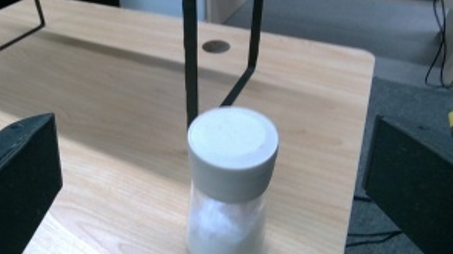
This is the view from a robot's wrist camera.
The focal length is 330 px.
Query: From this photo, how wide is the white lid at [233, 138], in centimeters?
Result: 4.9 cm
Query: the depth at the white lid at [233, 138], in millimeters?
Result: 197 mm
